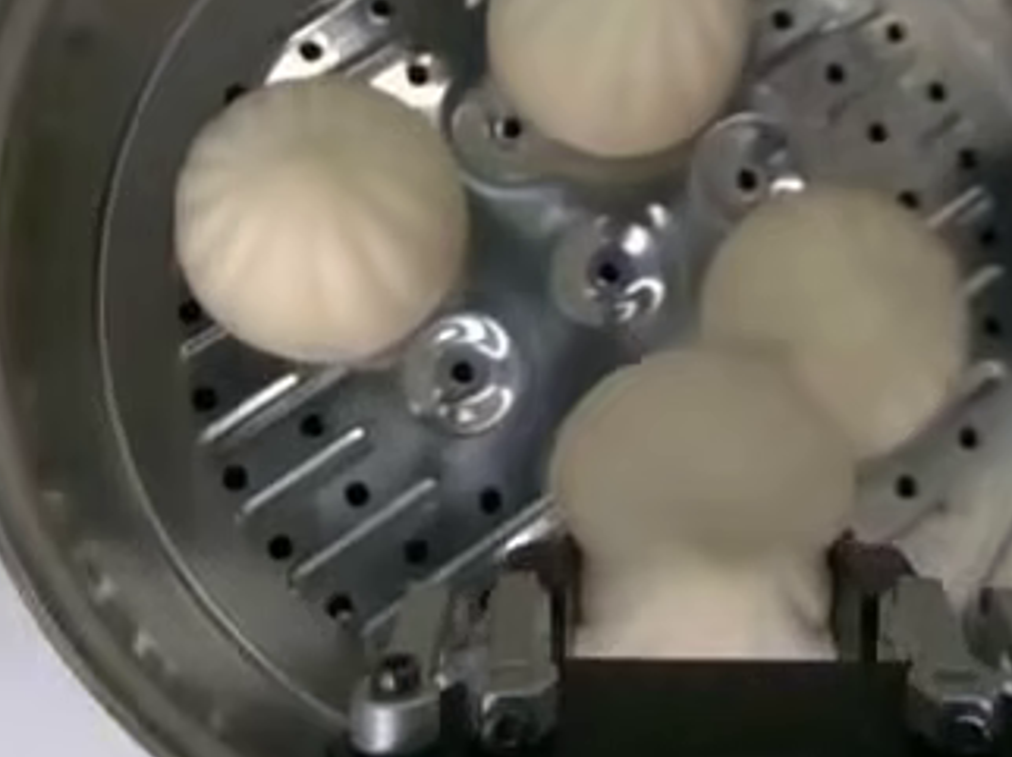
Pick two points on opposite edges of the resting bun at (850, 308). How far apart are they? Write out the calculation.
Real span ≈ 7.4 cm
Edges: (740, 220), (956, 392)
Apparent span = √((956 - 740)² + (392 - 220)²) = 276 px
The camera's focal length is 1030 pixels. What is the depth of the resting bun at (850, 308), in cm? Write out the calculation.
Depth = focal length · real span / apparent span = 1030 · 7.4 / 276 = 27.6 cm
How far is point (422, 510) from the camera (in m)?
0.293
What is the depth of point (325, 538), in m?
0.289
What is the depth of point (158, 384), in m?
0.285
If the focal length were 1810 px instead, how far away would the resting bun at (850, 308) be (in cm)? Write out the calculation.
Depth = focal length · real span / apparent span = 1810 · 7.4 / 276 = 48.5 cm
